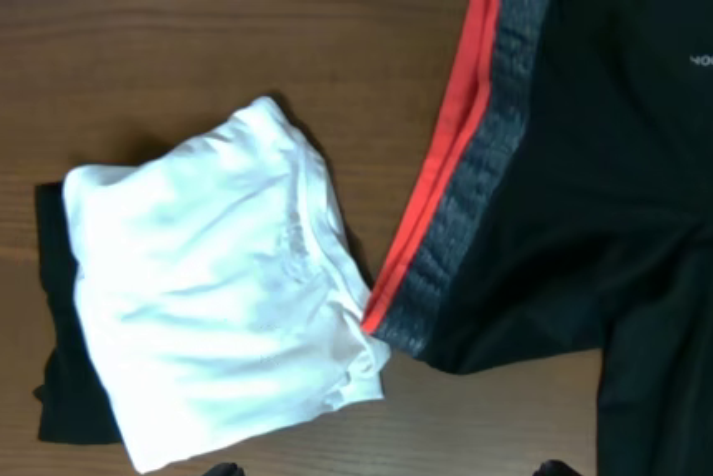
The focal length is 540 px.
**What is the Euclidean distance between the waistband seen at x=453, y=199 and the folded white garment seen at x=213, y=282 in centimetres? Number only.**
19.3

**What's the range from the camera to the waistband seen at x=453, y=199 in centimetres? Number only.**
42.6

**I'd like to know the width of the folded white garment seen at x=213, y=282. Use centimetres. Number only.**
18.9

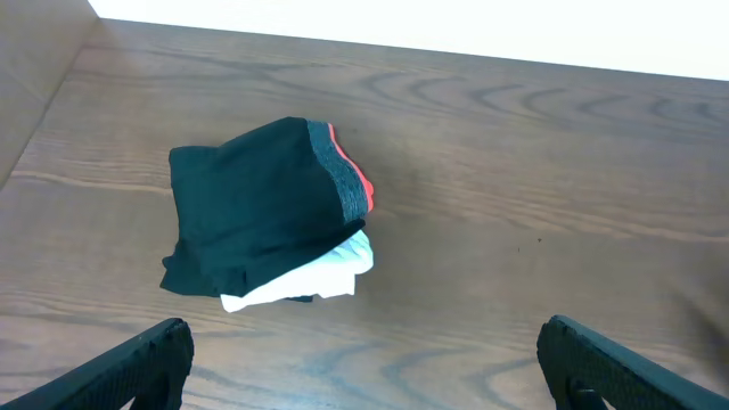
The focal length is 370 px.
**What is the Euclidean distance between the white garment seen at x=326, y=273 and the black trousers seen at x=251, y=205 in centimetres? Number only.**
12.8

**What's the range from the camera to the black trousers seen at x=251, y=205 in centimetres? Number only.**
43.8

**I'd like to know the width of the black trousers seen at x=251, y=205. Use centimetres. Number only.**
22.7

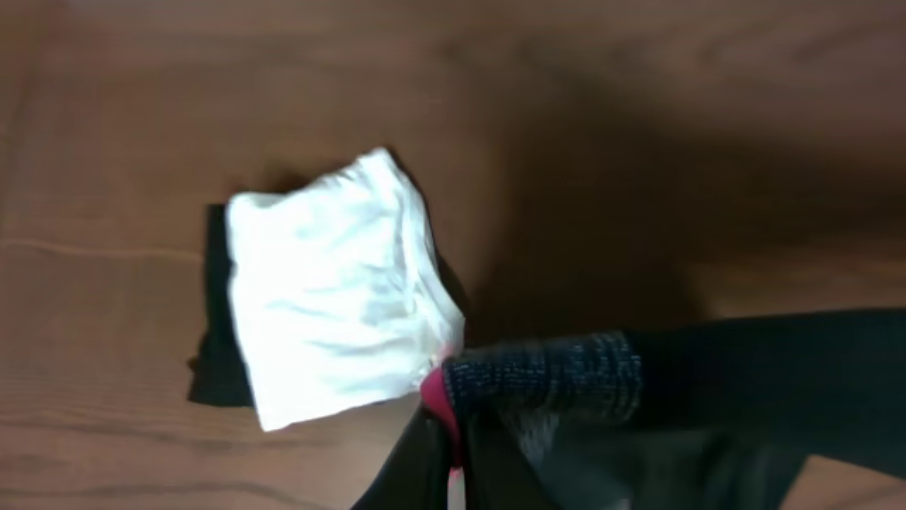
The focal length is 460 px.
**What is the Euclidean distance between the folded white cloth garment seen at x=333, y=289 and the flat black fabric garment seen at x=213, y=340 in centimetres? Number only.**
13.0

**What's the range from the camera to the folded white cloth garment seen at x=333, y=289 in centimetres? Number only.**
41.8

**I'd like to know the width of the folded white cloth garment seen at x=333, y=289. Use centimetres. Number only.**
19.1

